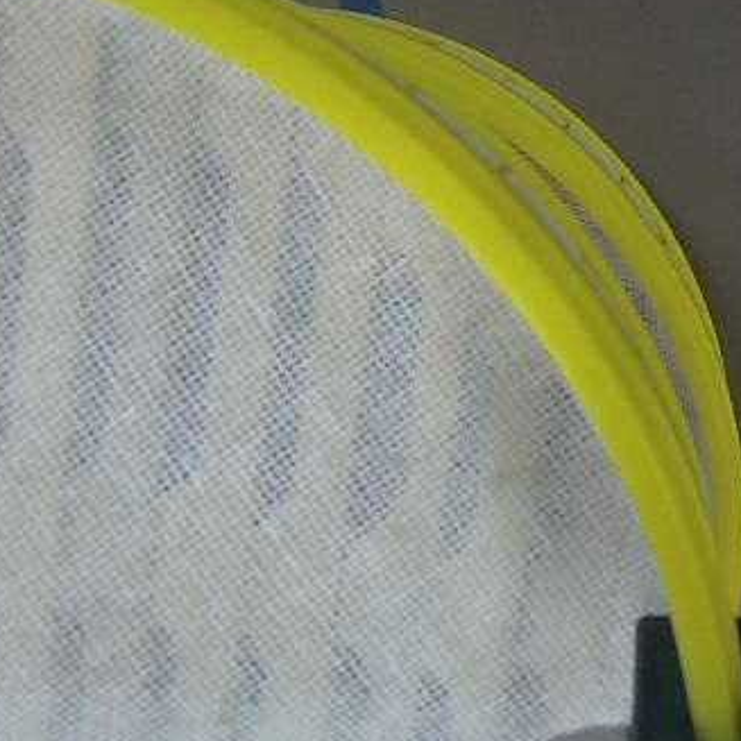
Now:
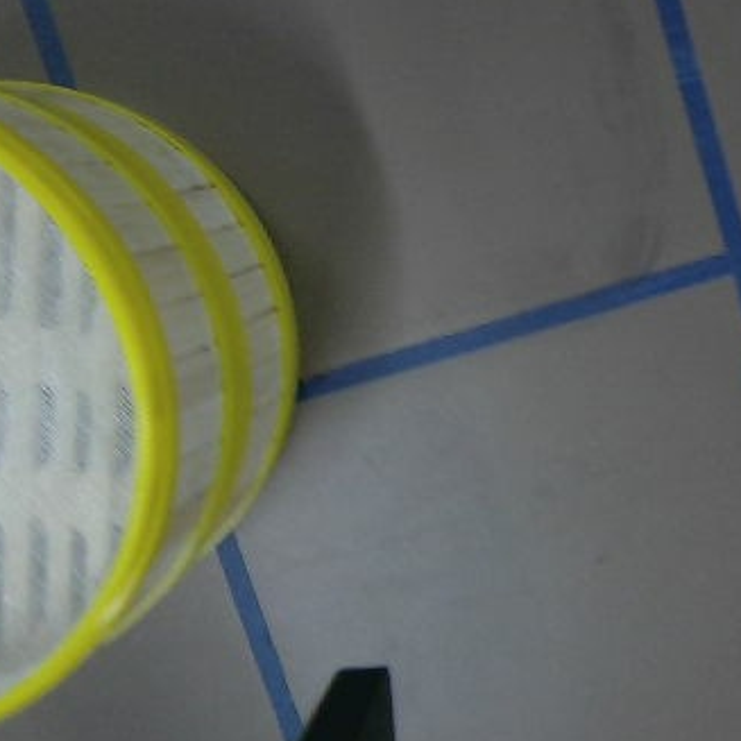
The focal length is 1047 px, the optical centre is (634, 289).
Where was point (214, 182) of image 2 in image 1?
[626, 180]
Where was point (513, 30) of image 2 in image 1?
out of view
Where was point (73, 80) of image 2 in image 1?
[374, 5]
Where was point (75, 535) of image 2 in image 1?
out of view
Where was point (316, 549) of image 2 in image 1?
hidden
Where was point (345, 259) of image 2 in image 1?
out of view
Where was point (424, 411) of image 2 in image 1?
out of view
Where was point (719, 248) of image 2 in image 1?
out of view
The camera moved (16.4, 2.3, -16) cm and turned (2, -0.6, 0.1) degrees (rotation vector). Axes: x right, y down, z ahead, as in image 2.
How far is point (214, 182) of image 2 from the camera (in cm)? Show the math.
In image 1: (626, 180)
Lens distortion: small
Without the rotation = (626, 180) rotated by (-2, 0.6, -0.1) degrees = (637, 217)
Parallax in x = 637 - 214 = 423 px
Pixels from centre = 637 - 634 = 3 px
Depth = (focal length · move right - pixels from centre · move ahead) / parallax = (1047 · 16.4 - 3 · (-16)) / 423 = (17170.8 - (-48)) / 423 = 17218.8 / 423 = 40.7 cm
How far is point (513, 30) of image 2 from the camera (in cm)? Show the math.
In image 1: out of view, so can't triangulate
Estimated depth ≈ 41.8 cm
